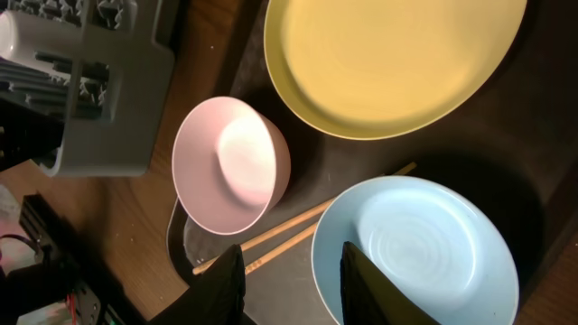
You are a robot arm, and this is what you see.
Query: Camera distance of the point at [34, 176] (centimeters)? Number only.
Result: 55.0
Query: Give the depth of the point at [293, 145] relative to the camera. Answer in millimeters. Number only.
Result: 271
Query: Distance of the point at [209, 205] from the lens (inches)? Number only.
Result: 11.3
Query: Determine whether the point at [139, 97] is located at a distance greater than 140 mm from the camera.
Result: Yes
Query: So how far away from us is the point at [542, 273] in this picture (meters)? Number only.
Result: 0.185
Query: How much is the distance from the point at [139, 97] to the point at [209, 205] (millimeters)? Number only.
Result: 153
